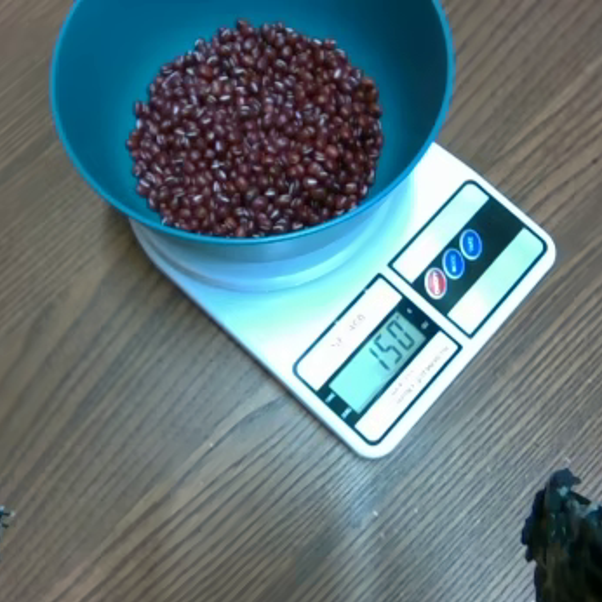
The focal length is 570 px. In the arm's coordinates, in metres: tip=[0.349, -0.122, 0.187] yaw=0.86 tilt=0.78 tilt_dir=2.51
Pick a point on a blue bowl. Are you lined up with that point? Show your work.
Blue bowl: at (122, 37)
Going straight down, the gripper lands at: (295, 505)
Offset right in the picture ≈ -0.080 m
Offset up in the picture ≈ 0.215 m
Picture right, in the arm's axes = (cos(yaw), sin(yaw)) = (cos(0.86), sin(0.86)) = (0.652, 0.758)
Picture up, in the arm's axes = (-sin(yaw), cos(yaw)) = (-0.758, 0.652)
Move = offset right * picture right + offset up * picture up = -0.080 * (0.652, 0.758) + 0.215 * (-0.758, 0.652) = (-0.215, 0.080) m
Target = tip + move = (0.349, -0.122) + (-0.215, 0.080) = (0.134, -0.042) m
Length of the move = sqrt((-0.215)^2 + 0.080^2) = 0.229 m
Lined up (within 0.02 m)? 0.229 >= 0.02, so no
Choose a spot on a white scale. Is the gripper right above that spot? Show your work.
White scale: at (366, 333)
Going straight down, the gripper lands at: (295, 505)
Offset right in the picture ≈ 0.037 m
Offset up in the picture ≈ 0.082 m
Picture right, in the arm's axes = (cos(yaw), sin(yaw)) = (cos(0.86), sin(0.86)) = (0.652, 0.758)
Picture up, in the arm's axes = (-sin(yaw), cos(yaw)) = (-0.758, 0.652)
Move = offset right * picture right + offset up * picture up = 0.037 * (0.652, 0.758) + 0.082 * (-0.758, 0.652) = (-0.038, 0.082) m
Target = tip + move = (0.349, -0.122) + (-0.038, 0.082) = (0.311, -0.040) m
Length of the move = sqrt((-0.038)^2 + 0.082^2) = 0.090 m
Lined up (within 0.02 m)? 0.090 >= 0.02, so no
